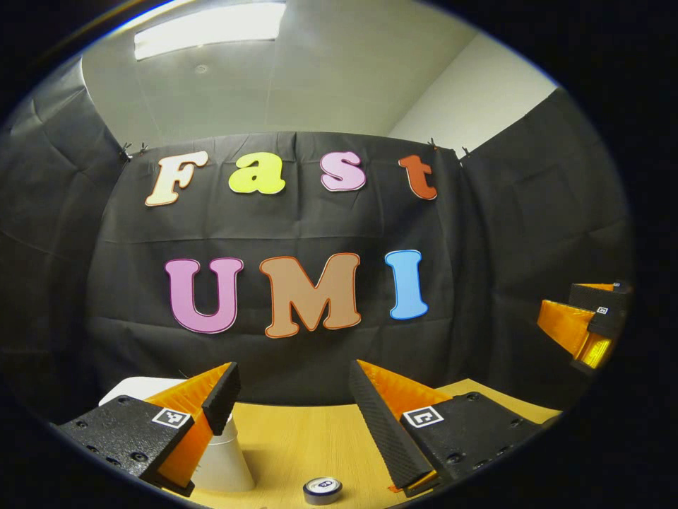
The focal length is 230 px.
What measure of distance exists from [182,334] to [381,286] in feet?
2.412

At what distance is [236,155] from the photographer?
32.34 inches

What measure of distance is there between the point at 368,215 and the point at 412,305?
40.2cm

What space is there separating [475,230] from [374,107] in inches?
68.03

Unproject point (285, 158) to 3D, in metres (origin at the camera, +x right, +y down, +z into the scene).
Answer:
(-0.210, -0.467, 0.848)

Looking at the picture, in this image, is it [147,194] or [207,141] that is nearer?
[147,194]

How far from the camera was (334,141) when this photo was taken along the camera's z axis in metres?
0.915

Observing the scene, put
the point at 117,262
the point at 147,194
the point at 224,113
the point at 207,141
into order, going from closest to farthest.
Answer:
the point at 117,262 < the point at 147,194 < the point at 207,141 < the point at 224,113

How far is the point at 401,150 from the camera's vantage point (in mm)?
924

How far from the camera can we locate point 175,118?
127.8cm

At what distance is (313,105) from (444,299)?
200.0cm

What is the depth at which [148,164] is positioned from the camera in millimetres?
707

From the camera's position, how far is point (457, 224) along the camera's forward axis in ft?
2.608

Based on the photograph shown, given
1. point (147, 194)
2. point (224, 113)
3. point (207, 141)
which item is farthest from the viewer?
point (224, 113)

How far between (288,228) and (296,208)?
9.6cm

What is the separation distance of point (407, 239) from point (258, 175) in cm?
64.9

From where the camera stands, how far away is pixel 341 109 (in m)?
1.686

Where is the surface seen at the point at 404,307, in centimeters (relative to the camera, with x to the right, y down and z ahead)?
(24.0, 21.3, 76.1)

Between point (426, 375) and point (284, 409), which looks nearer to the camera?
point (284, 409)

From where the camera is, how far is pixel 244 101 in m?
1.395

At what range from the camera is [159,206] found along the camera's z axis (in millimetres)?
673

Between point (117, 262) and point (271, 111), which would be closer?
point (117, 262)

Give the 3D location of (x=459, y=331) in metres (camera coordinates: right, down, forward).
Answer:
(0.482, 0.329, 0.731)
